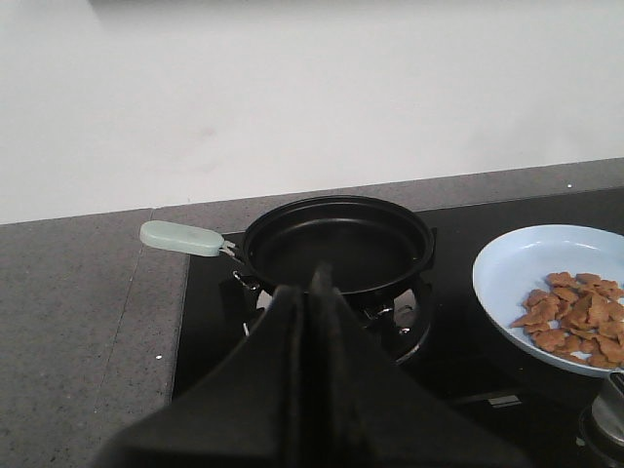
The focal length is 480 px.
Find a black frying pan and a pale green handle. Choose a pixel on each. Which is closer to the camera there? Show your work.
Black frying pan: at (375, 244), depth ~ 45.0 cm
Pale green handle: at (161, 234), depth ~ 37.8 cm
Compare the depths: 37.8 < 45.0
Closer to the camera: pale green handle
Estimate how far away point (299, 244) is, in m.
0.462
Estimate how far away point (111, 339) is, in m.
0.447
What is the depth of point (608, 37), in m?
0.658
